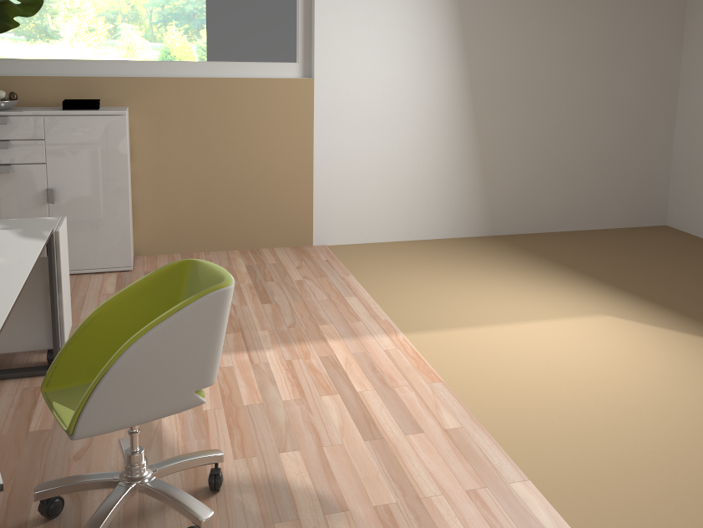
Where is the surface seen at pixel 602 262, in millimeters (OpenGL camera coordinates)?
(1878, 8, -5472)

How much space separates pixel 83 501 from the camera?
2.66 meters

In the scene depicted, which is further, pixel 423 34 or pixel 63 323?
pixel 423 34

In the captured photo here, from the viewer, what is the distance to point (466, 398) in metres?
3.39

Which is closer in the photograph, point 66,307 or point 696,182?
point 66,307

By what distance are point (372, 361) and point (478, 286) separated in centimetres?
140

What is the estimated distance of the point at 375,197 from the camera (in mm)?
5828

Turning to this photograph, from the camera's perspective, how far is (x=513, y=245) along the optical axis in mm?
5916

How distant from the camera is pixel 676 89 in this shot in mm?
6266

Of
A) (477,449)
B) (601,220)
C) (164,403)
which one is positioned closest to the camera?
(164,403)

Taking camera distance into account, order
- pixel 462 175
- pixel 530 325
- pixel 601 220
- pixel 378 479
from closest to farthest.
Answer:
1. pixel 378 479
2. pixel 530 325
3. pixel 462 175
4. pixel 601 220

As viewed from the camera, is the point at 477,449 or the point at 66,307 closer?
the point at 477,449

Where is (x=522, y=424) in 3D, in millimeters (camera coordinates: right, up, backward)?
(719, -670, -3169)

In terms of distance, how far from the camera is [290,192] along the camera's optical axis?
564cm

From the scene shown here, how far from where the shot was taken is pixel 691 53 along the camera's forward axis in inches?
239

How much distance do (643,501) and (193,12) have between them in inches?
167

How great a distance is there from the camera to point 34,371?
3.57 meters

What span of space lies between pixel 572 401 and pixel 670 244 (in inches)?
126

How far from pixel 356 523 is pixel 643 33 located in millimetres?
5114

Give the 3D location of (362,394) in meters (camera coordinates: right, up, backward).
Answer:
(0.05, -0.58, -3.42)

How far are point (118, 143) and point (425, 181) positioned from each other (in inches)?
93.7

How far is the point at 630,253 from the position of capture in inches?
225

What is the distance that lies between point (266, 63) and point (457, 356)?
2777 mm
